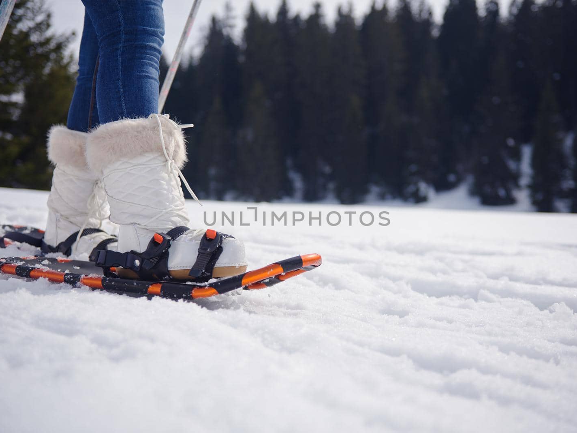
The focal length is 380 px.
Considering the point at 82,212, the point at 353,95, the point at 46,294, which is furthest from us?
the point at 353,95

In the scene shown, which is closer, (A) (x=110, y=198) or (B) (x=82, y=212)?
(A) (x=110, y=198)

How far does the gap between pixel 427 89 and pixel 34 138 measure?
15436 mm

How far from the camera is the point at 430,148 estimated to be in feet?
54.8

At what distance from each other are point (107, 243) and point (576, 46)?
912 inches

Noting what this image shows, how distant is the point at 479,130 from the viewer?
1723 cm

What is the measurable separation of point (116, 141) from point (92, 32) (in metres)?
0.71

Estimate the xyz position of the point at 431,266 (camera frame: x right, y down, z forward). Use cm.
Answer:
(55, 19, 147)

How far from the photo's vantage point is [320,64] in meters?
18.5

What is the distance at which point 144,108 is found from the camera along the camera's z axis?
1.05m

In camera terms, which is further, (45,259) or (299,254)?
(299,254)

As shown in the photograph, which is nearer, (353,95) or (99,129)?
(99,129)

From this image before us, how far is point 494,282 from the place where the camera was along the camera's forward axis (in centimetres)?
125

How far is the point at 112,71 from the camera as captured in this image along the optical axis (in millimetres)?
1027

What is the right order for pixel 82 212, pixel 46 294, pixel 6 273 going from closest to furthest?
1. pixel 46 294
2. pixel 6 273
3. pixel 82 212

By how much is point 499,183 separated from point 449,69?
6.88 meters

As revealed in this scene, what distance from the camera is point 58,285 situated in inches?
36.5

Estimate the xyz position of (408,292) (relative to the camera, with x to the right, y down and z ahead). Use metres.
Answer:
(0.36, 0.23, 1.14)

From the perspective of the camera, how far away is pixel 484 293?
1.13m

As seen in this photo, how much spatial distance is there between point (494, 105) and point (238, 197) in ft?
39.3

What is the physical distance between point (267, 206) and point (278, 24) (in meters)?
18.6

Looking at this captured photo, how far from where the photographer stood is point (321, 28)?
19.3 meters

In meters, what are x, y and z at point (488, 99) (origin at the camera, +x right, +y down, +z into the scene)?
(8.88, -5.20, 16.87)
